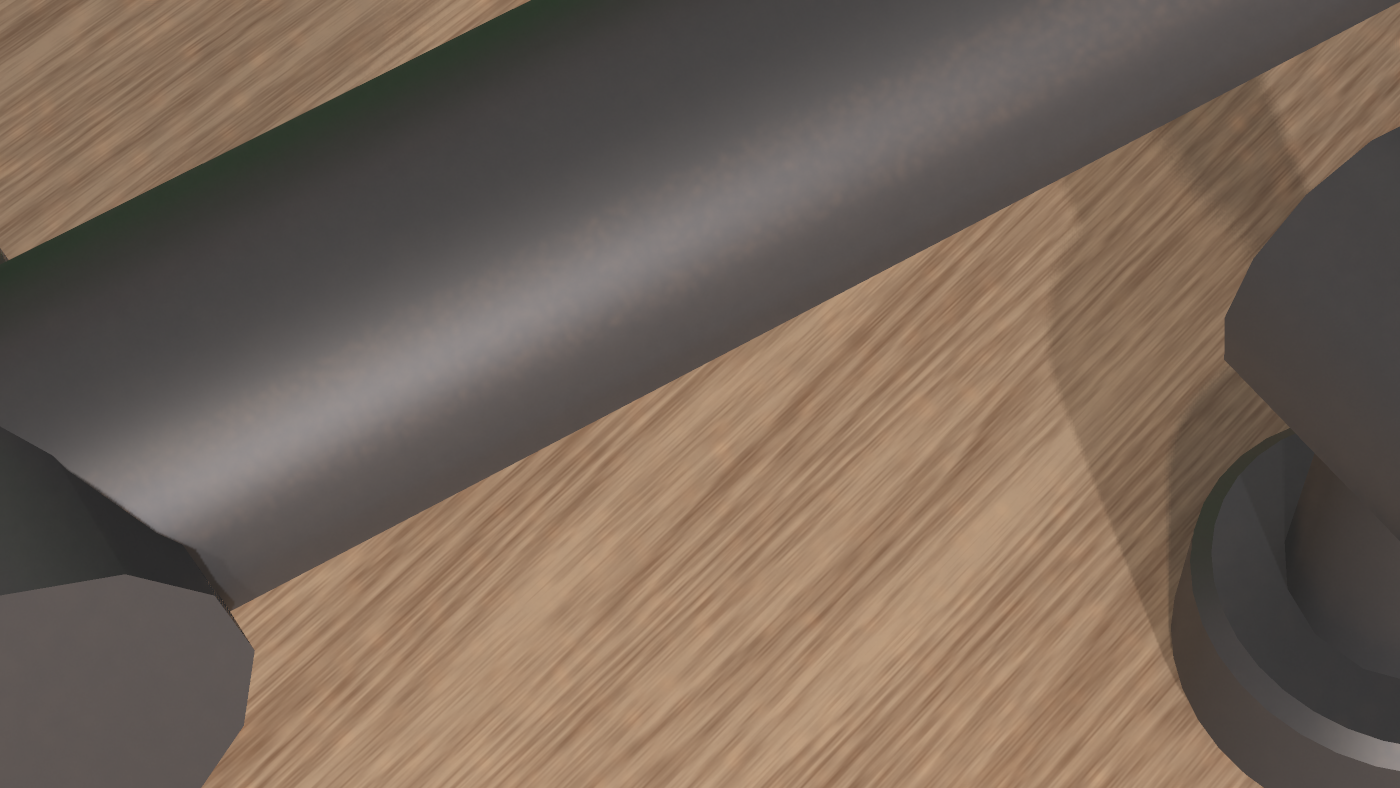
Does the surface at (149,176) sit beyond the 53 cm mark from the camera? (Y/N) Answer: Y
Does the surface at (540,85) sit beyond the 60 cm mark from the camera? (Y/N) Answer: N
Does the surface at (1064,438) sit beyond the 120 cm mark from the camera? (Y/N) Answer: N
Does the surface at (189,380) sit beyond the 20 cm mark from the camera? (Y/N) Answer: Y
Does the surface at (1355,582) sit beyond the 24 cm mark from the camera? (Y/N) Answer: Y
Does the surface at (1277,480) sit beyond the 32 cm mark from the camera? (Y/N) Answer: Y
